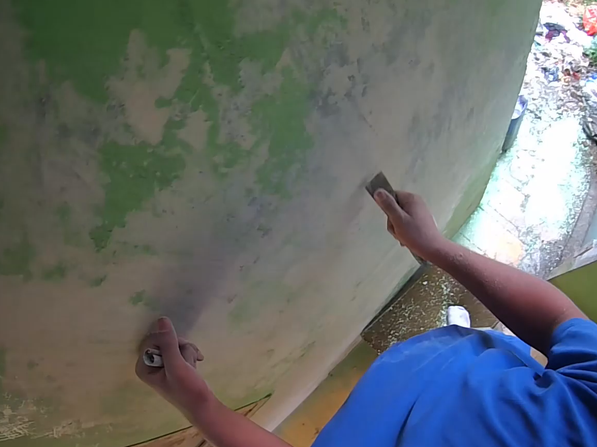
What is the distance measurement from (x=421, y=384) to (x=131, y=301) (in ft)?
0.96

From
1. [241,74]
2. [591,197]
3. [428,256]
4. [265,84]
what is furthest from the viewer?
[591,197]

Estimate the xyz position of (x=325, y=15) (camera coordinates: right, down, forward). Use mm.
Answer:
(16, -167, 214)

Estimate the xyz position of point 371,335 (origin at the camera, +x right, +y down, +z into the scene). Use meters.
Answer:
(0.327, 0.508, 1.350)

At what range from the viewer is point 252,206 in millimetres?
314

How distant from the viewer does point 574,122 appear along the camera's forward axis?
1495 millimetres

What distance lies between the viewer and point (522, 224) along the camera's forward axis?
1519 mm

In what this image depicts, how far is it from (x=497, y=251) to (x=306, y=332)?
1.35m

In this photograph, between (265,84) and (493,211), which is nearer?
(265,84)

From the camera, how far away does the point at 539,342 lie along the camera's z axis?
0.976 ft

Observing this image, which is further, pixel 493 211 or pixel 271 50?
pixel 493 211

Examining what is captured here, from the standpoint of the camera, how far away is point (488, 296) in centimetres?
36.3

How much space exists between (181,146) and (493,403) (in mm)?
295

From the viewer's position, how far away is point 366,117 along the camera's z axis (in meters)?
0.35

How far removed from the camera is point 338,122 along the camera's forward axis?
0.32 metres

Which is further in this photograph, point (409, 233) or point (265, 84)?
point (409, 233)

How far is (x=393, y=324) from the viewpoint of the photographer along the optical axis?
1328 mm

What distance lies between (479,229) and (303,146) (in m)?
1.67

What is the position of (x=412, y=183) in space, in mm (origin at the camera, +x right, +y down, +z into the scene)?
(222, -83, 592)

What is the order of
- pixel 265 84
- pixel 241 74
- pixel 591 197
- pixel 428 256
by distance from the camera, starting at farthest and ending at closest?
pixel 591 197
pixel 428 256
pixel 265 84
pixel 241 74

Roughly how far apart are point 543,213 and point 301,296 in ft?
5.72

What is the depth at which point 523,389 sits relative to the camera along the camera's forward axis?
6.69 inches

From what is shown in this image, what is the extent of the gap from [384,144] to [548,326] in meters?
0.33
